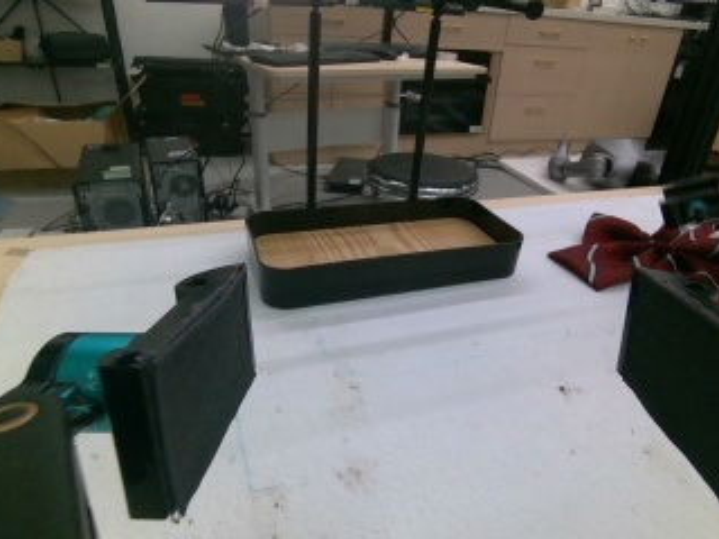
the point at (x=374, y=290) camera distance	33.8 cm.
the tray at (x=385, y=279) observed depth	33.6 cm.
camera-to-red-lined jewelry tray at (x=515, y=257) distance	Red-lined jewelry tray not found.
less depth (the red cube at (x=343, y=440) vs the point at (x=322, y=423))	No red cube visible.
